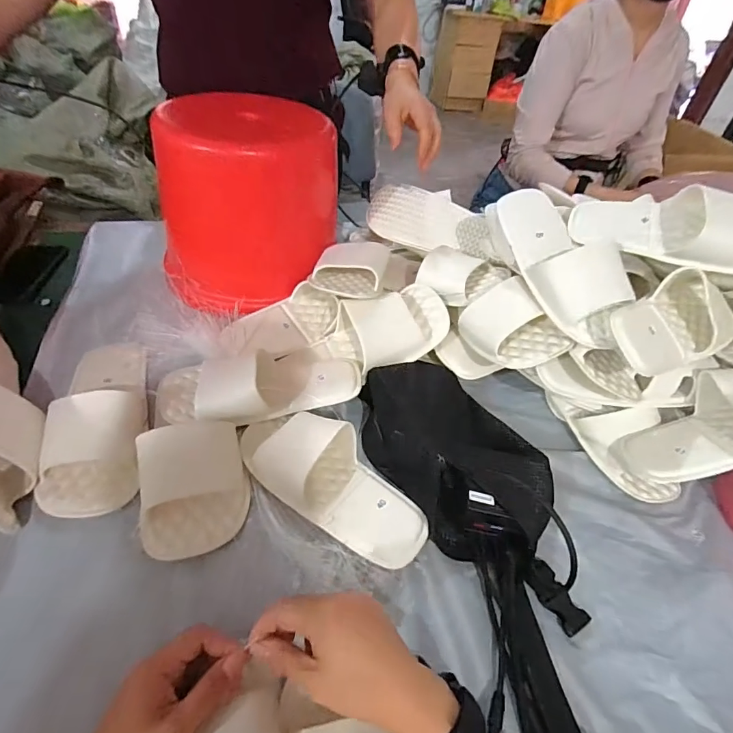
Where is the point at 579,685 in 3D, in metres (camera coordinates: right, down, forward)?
(0.180, 0.270, 0.366)

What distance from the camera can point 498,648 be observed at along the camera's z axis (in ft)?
1.243

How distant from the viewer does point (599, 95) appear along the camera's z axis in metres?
0.995

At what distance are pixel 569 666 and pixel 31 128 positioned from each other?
2039mm

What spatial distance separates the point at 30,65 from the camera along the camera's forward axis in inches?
66.55

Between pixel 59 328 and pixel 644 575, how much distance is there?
75.0 cm

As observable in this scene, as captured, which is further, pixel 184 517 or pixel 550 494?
pixel 550 494

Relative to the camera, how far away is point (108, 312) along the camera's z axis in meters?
0.636

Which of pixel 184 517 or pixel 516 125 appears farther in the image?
pixel 516 125

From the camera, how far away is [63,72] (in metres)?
1.810

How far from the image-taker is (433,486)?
0.449 meters

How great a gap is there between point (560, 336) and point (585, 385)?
0.236ft

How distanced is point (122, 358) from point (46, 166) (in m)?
0.978

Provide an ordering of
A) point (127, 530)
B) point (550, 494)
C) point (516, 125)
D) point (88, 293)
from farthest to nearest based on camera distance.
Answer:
point (516, 125) → point (88, 293) → point (550, 494) → point (127, 530)

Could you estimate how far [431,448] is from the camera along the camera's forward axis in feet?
1.522

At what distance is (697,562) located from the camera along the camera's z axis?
454 mm

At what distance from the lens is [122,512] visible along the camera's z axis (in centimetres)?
42.6

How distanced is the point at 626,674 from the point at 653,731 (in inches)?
1.53

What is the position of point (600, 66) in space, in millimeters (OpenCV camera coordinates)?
(518, -663, 958)

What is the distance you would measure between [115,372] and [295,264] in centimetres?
28.7

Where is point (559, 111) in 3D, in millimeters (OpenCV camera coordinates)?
(452, -596, 1013)

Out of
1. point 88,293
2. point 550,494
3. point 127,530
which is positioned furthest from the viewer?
point 88,293
